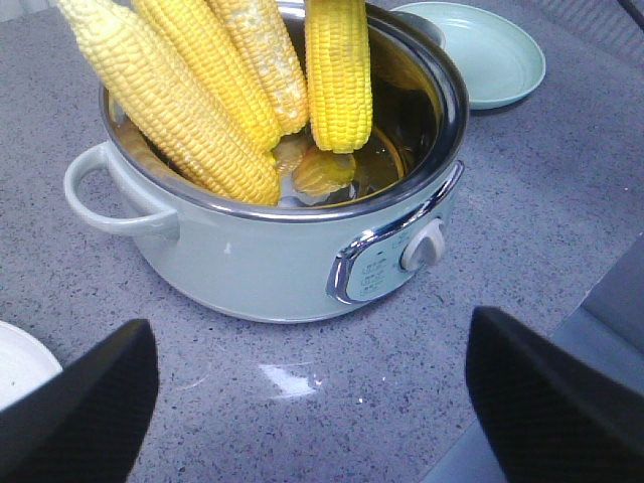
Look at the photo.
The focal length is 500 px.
Operator: From the camera's view, which side of the corn, left or right, is farther from the gripper?
Robot: left
Operator: If one sentence says the corn is not left of centre and another says the corn is not right of centre, which sentence is correct, the second or the first?
Robot: the second
